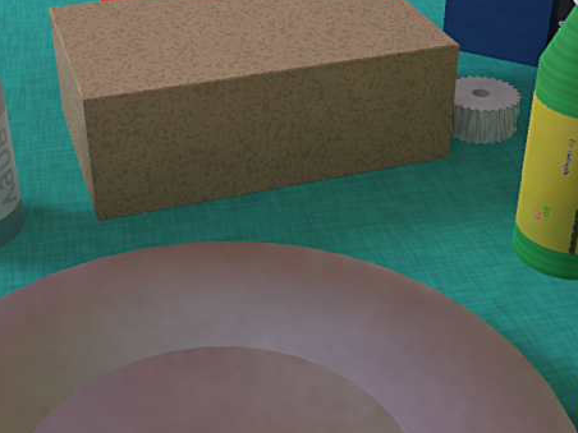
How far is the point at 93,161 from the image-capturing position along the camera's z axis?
1.577 ft

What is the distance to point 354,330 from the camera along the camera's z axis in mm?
416

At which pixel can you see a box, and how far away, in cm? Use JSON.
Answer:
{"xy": [249, 88], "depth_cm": 48.8}

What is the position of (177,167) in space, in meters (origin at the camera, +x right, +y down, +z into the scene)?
(-0.057, -0.025, 0.498)

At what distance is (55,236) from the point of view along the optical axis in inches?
19.26

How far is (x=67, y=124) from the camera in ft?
1.90

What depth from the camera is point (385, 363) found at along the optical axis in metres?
0.40

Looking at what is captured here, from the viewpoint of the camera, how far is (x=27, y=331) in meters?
0.41

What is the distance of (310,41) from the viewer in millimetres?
517

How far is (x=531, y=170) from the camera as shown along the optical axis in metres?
0.45
